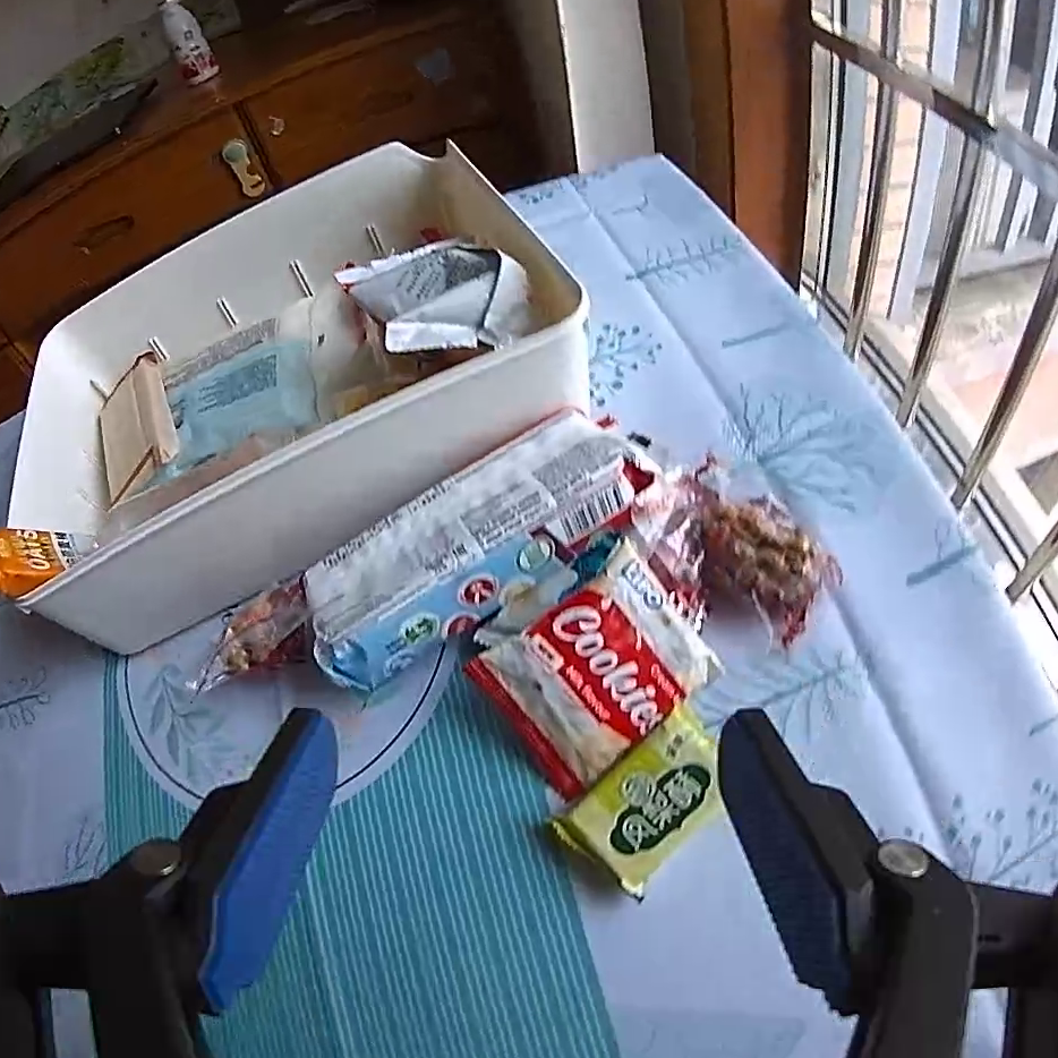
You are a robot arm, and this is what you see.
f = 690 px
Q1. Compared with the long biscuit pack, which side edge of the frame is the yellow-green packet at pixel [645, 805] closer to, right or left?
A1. right

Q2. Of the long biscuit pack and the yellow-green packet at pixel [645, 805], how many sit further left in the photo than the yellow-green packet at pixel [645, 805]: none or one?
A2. one

